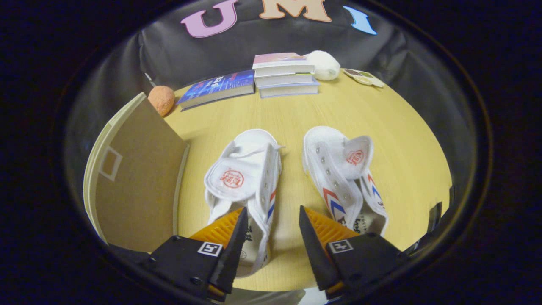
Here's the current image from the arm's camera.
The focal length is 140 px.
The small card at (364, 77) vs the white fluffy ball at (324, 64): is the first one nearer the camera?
nope

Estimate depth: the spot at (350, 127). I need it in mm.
265 millimeters

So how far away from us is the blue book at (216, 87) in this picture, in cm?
37.5 centimeters

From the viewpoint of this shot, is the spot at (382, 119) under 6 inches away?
nope

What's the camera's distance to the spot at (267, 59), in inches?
13.7 inches

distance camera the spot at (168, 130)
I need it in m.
0.214 meters

